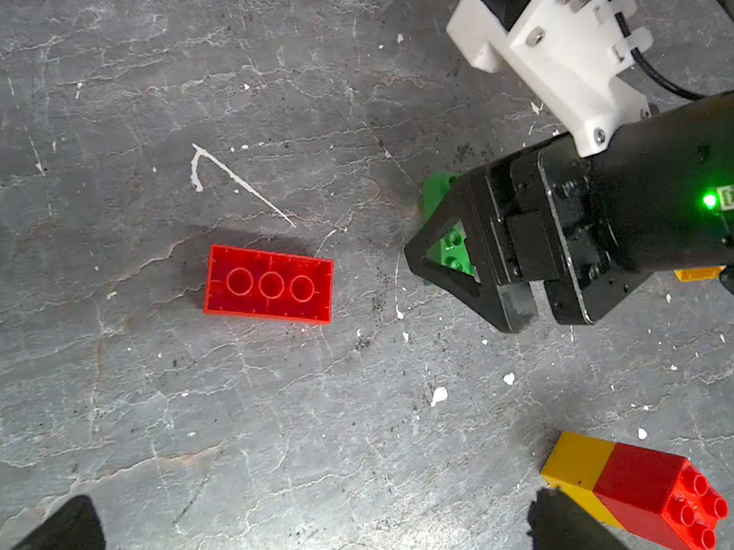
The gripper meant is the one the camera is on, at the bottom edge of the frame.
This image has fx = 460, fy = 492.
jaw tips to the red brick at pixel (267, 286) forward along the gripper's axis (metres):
0.14
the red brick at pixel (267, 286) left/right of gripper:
left
